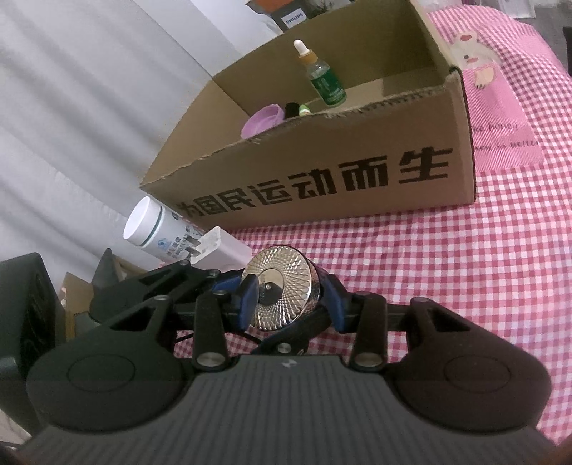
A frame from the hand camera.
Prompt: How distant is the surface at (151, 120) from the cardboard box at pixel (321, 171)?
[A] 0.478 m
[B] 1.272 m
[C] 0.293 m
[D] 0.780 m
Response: B

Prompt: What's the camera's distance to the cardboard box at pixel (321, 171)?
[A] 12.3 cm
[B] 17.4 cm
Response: B

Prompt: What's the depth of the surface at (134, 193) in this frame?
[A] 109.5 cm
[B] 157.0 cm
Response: A

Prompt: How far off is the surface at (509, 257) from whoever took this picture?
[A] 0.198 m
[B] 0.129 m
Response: B

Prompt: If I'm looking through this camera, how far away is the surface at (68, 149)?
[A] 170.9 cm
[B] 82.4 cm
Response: B

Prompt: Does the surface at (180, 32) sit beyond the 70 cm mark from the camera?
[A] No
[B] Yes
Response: B

